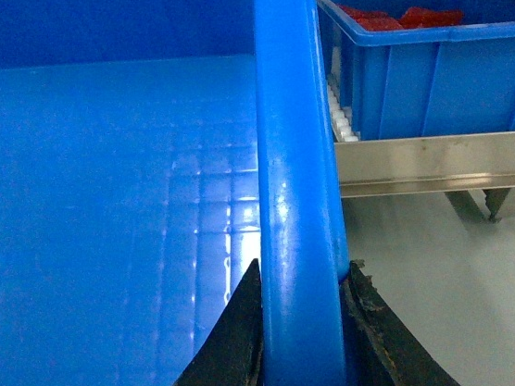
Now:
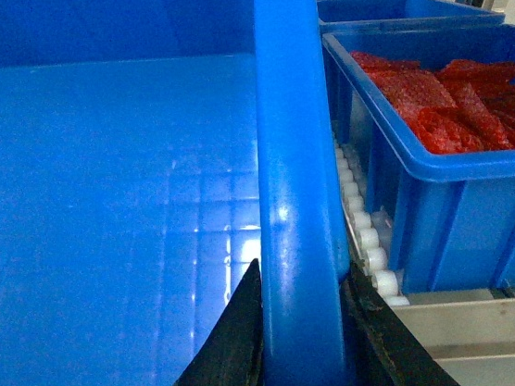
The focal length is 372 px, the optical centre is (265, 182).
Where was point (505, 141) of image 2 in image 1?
hidden
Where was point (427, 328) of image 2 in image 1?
[377, 165]
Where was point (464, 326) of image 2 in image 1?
[401, 162]
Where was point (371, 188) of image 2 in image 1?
[343, 86]
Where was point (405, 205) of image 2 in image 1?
[359, 77]
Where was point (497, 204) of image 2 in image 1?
[413, 67]
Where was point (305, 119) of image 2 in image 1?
moved
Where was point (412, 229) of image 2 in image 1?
[364, 92]
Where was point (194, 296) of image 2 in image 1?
moved
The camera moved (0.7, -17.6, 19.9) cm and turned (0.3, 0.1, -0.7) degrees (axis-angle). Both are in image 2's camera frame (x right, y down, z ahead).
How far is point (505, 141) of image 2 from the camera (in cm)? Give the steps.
Same point in image 1: hidden, so can't triangulate
Estimated depth ≈ 51.6 cm
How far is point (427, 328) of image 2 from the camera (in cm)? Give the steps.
Same point in image 1: (377, 165)
Lens distortion: small
With the camera's turn undone = (377, 165) rotated by (-0.3, -0.1, 0.7) degrees = (376, 168)
Shift in y = 168 - 328 = -160 px
Pixels from centre = 168 - 182 = -14 px
Depth = (focal length × move down - pixels from centre × move ahead) / shift = (372 × (-17.6) - (-14) × 19.9) / (-160) = (-6547.2 - (-278.6)) / (-160) = -6268.6 / (-160) = 39.2 cm
